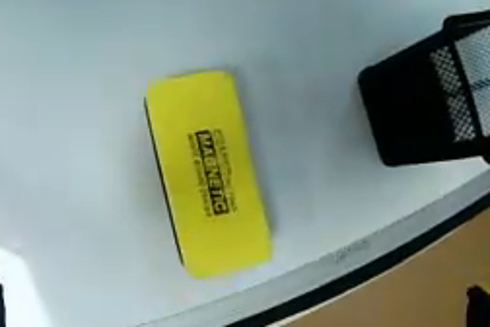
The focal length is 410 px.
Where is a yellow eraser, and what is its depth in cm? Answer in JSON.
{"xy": [197, 125], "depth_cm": 21.8}
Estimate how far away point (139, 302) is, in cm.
21.8
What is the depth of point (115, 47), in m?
0.241
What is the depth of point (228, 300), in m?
0.231
